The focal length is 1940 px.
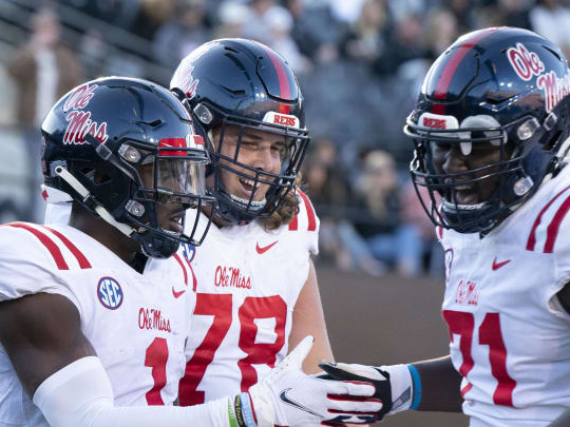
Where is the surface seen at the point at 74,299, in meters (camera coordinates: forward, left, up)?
(5.46, 0.59, -0.24)

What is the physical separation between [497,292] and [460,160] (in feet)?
1.34

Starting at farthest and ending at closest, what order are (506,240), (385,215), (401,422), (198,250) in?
1. (385,215)
2. (401,422)
3. (198,250)
4. (506,240)

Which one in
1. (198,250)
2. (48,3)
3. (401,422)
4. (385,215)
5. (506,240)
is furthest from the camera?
(48,3)

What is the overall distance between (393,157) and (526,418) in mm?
12190

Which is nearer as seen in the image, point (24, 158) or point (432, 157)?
point (432, 157)

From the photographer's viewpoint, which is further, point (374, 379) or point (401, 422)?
point (401, 422)

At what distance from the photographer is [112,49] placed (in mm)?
18119

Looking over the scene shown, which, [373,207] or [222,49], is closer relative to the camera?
[222,49]

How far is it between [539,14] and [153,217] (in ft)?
44.3

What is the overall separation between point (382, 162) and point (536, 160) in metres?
10.2

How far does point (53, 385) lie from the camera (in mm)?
5191

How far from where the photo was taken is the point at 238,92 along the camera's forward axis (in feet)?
22.7

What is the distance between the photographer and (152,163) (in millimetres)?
6022

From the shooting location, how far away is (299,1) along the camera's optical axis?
1967 centimetres

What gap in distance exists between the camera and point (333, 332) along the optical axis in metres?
12.1

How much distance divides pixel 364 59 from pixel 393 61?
0.93ft

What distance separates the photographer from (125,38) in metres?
18.3

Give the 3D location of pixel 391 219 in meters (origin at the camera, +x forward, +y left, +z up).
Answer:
(15.02, -0.82, -0.05)

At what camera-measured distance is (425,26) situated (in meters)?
19.9

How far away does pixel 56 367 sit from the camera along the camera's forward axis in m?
5.22

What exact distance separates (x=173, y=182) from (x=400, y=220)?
9.09 metres

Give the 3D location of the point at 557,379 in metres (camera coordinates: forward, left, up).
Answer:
(5.20, -0.73, -0.44)
